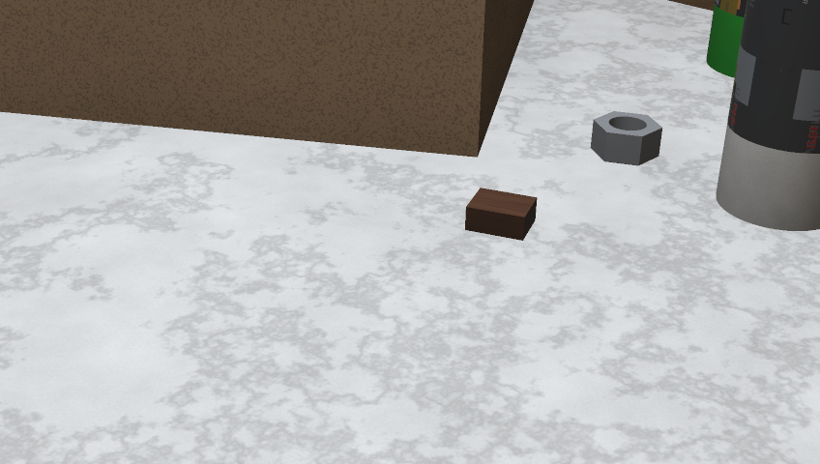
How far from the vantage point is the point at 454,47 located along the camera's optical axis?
1.858ft

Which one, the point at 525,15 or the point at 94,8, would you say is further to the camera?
the point at 525,15

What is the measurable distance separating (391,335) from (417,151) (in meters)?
0.183

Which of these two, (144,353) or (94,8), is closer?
(144,353)

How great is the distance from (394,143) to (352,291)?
0.152 metres

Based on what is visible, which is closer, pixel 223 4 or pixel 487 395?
pixel 487 395

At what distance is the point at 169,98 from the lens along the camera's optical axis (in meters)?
0.612

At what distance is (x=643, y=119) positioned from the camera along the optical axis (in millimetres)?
599

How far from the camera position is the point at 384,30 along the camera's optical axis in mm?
570

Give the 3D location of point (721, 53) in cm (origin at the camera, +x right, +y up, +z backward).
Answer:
(20.2, 11.6, -71.4)

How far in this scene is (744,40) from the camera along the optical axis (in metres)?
0.509

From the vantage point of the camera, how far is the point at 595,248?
1.649 ft

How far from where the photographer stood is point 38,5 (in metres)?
0.602

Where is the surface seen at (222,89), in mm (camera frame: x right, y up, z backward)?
(-102, 78, -603)

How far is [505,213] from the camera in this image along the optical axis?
50.6 cm

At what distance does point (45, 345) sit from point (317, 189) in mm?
171

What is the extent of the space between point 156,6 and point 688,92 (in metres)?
0.326
